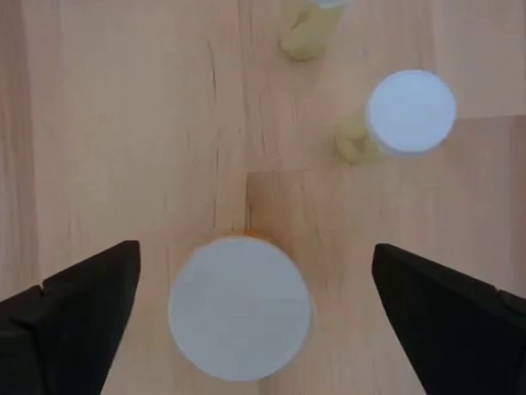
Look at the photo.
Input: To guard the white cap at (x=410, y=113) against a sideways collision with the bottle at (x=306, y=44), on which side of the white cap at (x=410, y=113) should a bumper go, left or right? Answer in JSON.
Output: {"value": "left"}
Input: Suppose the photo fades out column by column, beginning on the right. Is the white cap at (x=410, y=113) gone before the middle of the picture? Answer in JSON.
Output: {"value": "yes"}
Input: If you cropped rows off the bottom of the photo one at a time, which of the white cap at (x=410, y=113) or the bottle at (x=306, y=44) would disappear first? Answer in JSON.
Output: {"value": "the white cap"}
